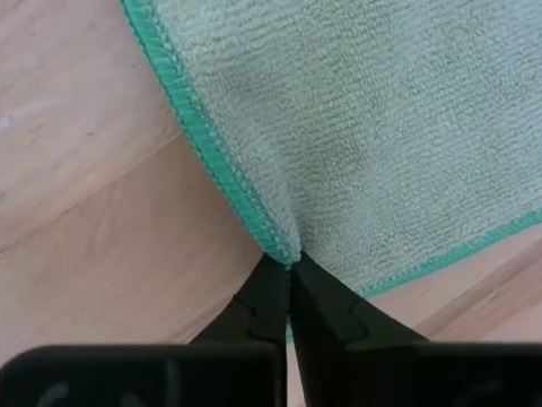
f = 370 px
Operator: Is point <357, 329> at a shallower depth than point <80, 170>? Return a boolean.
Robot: True
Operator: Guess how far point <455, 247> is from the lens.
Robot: 11.5 cm
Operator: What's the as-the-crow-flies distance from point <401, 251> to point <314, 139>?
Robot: 4.4 cm
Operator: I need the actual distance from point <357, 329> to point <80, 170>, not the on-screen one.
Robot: 7.6 cm
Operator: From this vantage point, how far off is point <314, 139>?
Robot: 10.2 cm
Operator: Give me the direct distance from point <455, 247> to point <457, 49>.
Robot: 5.8 cm
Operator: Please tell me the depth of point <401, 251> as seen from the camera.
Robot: 11.3 cm
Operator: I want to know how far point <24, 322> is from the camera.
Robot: 9.6 cm
